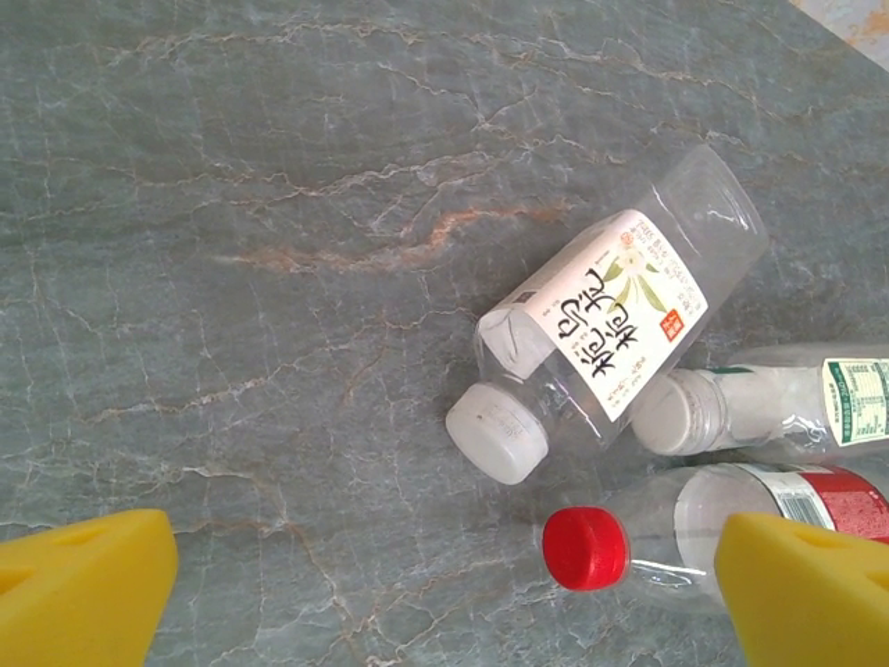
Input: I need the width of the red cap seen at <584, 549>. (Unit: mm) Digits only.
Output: 34
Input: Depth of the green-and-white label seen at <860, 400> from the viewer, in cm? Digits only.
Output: 26.9
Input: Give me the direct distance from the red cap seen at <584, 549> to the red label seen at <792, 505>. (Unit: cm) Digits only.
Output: 11.4
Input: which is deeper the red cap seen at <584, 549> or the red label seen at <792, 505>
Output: red label
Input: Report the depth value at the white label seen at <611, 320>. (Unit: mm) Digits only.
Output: 224
